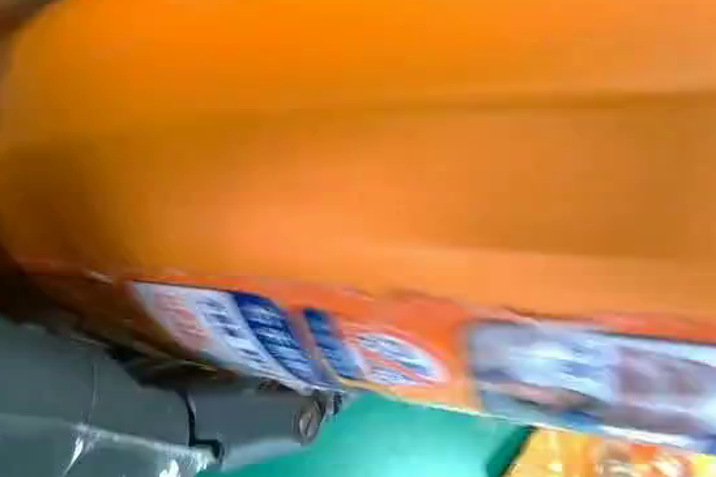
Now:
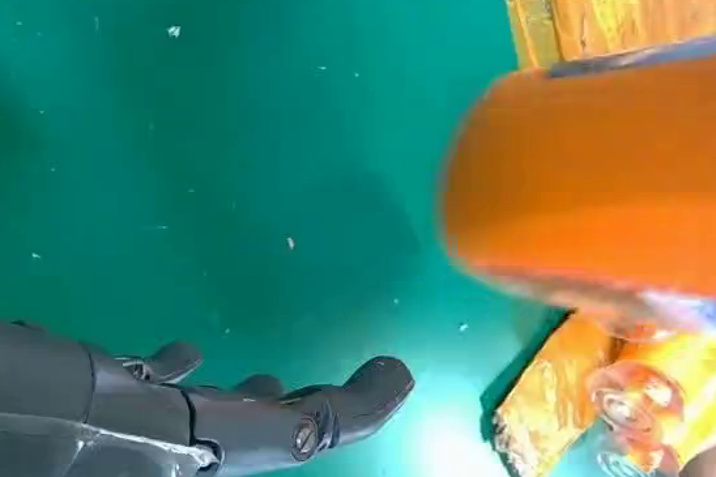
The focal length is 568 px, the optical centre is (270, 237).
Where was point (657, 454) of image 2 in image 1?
out of view
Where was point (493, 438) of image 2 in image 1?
out of view
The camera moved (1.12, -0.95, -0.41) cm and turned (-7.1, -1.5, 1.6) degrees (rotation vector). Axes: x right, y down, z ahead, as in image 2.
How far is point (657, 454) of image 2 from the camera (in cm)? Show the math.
In image 1: out of view, so can't triangulate
Estimated depth ≈ 44.3 cm
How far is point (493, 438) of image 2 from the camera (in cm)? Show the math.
In image 1: out of view, so can't triangulate
Estimated depth ≈ 40.8 cm
